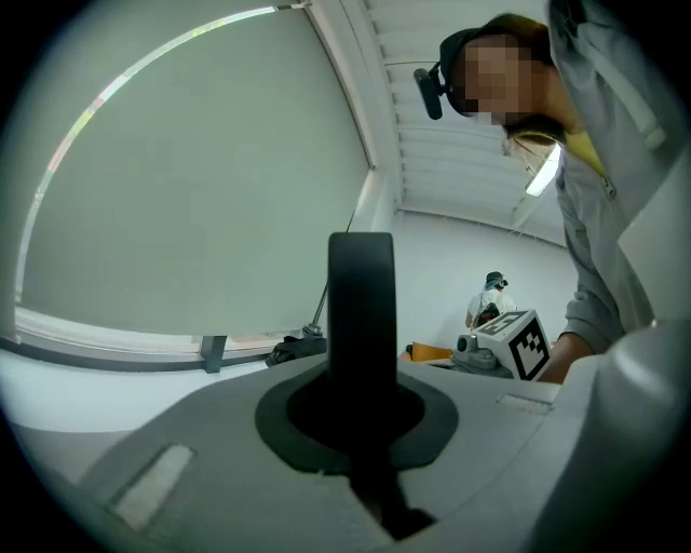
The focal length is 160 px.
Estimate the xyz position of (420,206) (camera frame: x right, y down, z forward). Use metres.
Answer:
(1.252, -1.150, 2.542)

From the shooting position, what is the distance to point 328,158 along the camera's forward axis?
1088mm

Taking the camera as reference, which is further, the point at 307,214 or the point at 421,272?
the point at 421,272

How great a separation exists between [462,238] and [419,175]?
1231mm

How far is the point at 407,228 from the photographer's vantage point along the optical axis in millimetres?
2633

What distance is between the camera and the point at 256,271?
0.799 meters

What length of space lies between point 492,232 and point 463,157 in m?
1.461

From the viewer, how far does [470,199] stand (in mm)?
2085

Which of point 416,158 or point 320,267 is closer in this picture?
point 320,267

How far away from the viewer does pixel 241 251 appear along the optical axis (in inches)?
27.09

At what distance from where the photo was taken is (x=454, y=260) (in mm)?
2302

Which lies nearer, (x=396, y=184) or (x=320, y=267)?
(x=320, y=267)

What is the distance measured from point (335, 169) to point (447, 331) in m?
2.480

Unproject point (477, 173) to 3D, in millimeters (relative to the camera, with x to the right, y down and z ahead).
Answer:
(1720, -1329, 1606)

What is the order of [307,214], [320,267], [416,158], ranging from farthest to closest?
1. [416,158]
2. [320,267]
3. [307,214]

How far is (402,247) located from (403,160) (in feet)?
4.342

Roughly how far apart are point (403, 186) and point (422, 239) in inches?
36.14

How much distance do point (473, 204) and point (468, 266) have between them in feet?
3.351

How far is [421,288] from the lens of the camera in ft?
7.715

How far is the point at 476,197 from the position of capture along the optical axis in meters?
1.977

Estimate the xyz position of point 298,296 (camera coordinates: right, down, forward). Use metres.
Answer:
(-0.367, 0.171, 1.191)

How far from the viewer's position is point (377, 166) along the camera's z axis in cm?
183.6

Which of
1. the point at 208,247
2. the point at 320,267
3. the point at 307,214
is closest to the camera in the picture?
the point at 208,247
